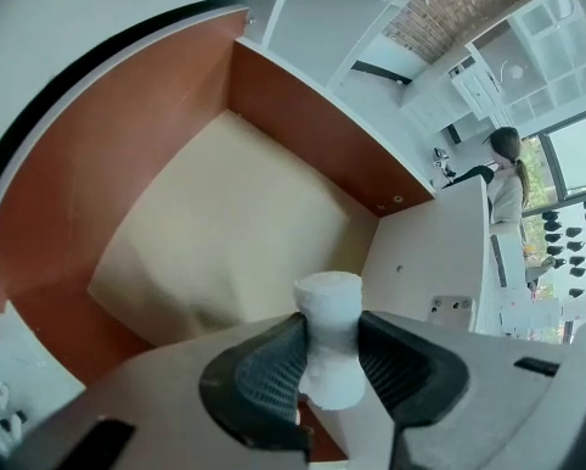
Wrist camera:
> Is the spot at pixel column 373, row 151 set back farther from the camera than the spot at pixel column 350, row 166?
No.
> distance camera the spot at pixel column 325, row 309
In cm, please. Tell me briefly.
9.8 cm from the camera.
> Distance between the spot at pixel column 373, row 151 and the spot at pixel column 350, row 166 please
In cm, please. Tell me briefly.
That's roughly 3.9 cm.
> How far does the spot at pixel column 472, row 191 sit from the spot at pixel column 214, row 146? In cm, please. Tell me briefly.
Straight line: 28.9 cm.
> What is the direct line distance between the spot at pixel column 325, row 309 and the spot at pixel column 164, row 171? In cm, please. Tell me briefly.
That's roughly 21.5 cm.
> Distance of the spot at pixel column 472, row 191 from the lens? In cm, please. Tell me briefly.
12.5 cm.
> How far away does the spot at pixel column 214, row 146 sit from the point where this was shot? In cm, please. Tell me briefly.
That's 20.6 cm.
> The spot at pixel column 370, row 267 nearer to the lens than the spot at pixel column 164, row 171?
No.
